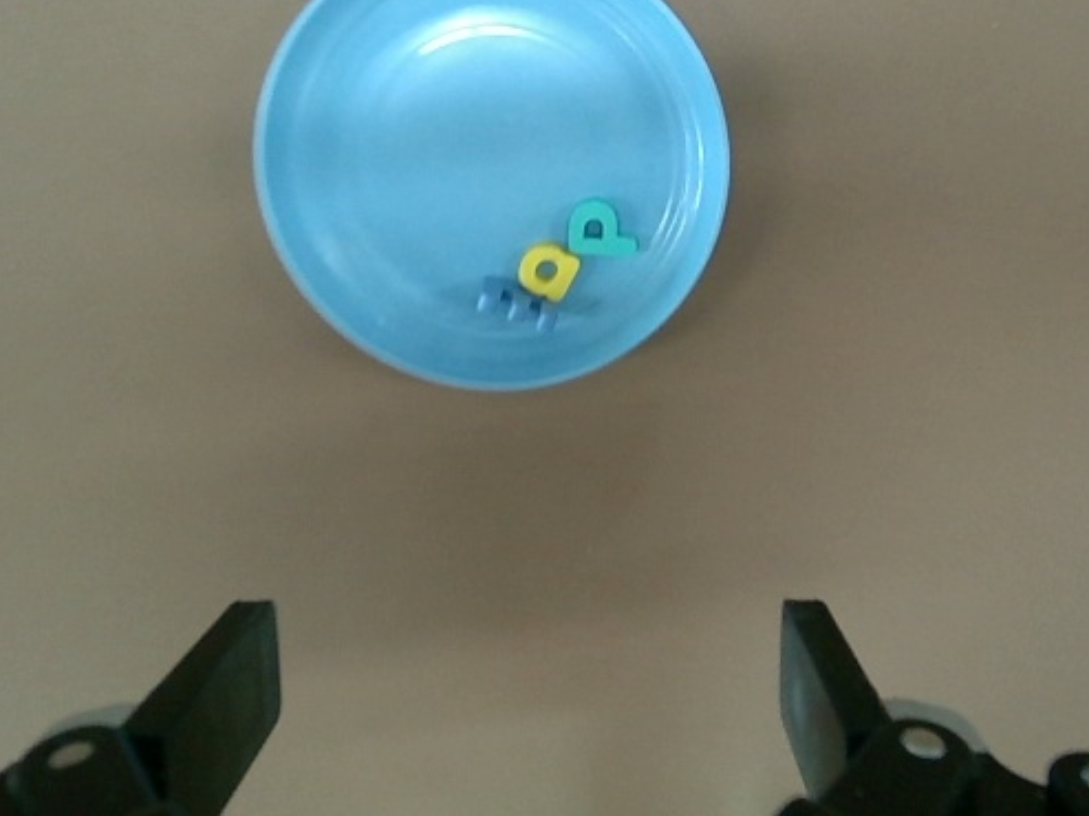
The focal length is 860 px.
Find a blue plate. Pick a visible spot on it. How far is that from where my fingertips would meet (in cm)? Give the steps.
Where the fingertips would meet: pixel (533, 619), depth ≈ 16.4 cm
Blue plate: pixel (483, 78), depth ≈ 36.3 cm
Forward = object depth - fingertip depth = 36.3 - 16.4 = 19.9 cm
Right of the fingertips ≈ -3.3 cm
Down from the fingertips ≈ -15.5 cm
Total distance = √(forward² + right² + down²) = √(19.9² + (-3.3)² + (-15.5)²) = 25.4 cm
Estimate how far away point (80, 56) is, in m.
0.356
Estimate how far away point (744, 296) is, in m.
0.408
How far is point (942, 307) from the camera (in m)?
0.415
